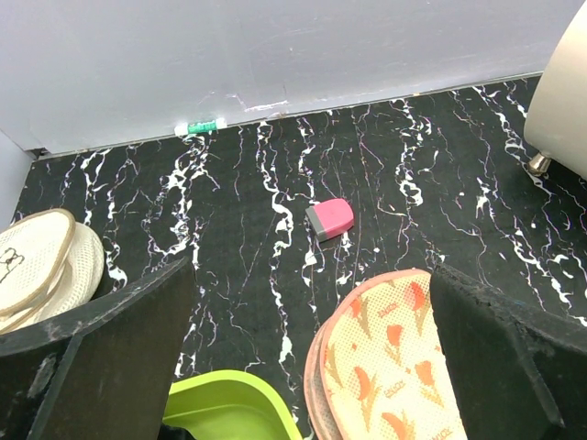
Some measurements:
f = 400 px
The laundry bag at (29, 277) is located 18 inches from the end effector's fingertips.
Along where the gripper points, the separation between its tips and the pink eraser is 9 inches.
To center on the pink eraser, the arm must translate right.
